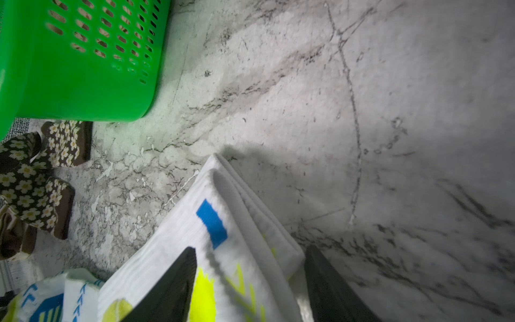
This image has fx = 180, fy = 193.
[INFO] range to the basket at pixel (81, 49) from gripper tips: 17.3 centimeters
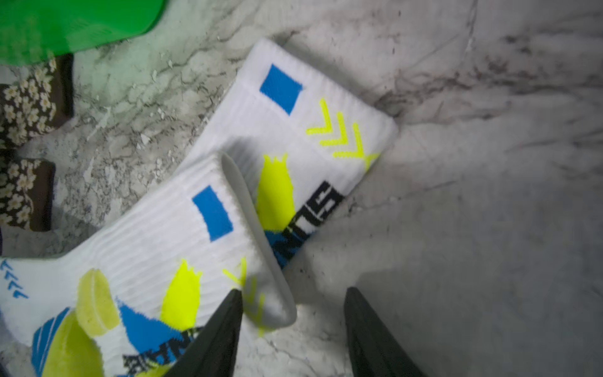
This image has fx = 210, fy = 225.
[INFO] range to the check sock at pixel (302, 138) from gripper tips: 7.0 centimeters
